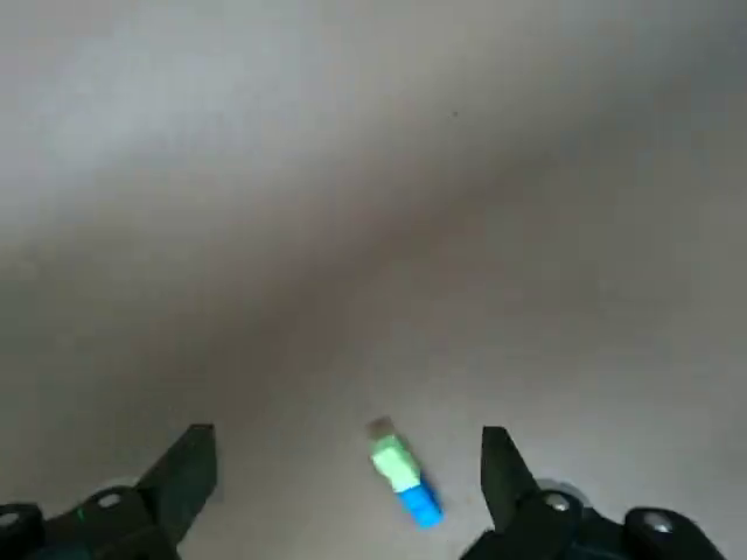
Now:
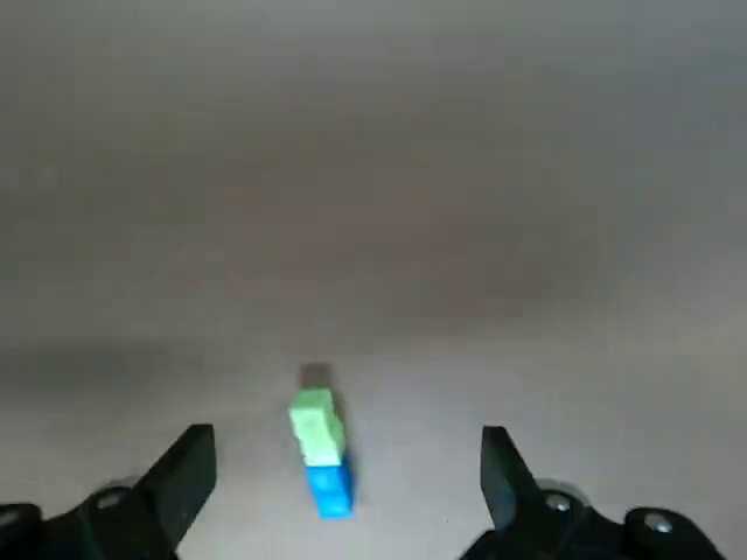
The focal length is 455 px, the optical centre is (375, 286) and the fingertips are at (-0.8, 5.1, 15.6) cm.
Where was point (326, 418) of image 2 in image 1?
[399, 454]
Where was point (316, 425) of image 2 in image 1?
[394, 461]
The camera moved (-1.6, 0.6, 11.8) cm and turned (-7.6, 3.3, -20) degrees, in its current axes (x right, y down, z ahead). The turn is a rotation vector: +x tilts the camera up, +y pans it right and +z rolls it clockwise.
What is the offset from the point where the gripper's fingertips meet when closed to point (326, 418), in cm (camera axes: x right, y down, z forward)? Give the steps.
Match in image 1: (399, 454)
Lens distortion: small
Corrected for the turn = (399, 454) rotated by (7.6, -3.3, 20) degrees = (326, 383)
Shift in y = 383 - 418 = -35 px
Pixels from centre = 383 - 286 = 97 px
Depth = (focal length * move down - pixels from centre * move ahead) / shift = (455 * 0.6 - 97 * 11.8) / (-35) = (273 - 1144.6) / (-35) = -871.6 / (-35) = 24.9 cm
Right of the camera = (x - centre x) * depth / focal length = (326 - 375) * 24.9 / 455 = -2.7 cm
Down from the camera = (y - centre y) * depth / focal length = (418 - 286) * 24.9 / 455 = 7.2 cm
From the fingertips = (right, down, depth) - fingertips = (-2.7, 7.2, 24.9) - (-0.8, 5.1, 15.6) = (-1.9, 2.1, 9.3) cm
If I closed now, would that point be between the fingertips? no
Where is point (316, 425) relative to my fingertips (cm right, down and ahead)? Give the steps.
Match in image 1: (394, 461)
Lens distortion: small
Corrected for the turn = (394, 461) rotated by (7.6, -3.3, 20) degrees = (320, 388)
Shift in y = 388 - 425 = -37 px
Pixels from centre = 388 - 286 = 102 px
Depth = (focal length * move down - pixels from centre * move ahead) / shift = (455 * 0.6 - 102 * 11.8) / (-37) = (273 - 1203.6) / (-37) = -930.6 / (-37) = 25.2 cm
Right of the camera = (x - centre x) * depth / focal length = (316 - 375) * 25.2 / 455 = -3.3 cm
Down from the camera = (y - centre y) * depth / focal length = (425 - 286) * 25.2 / 455 = 7.7 cm
From the fingertips = (right, down, depth) - fingertips = (-3.3, 7.7, 25.2) - (-0.8, 5.1, 15.6) = (-2.5, 2.6, 9.6) cm
If I closed now, would that point be between the fingertips? no
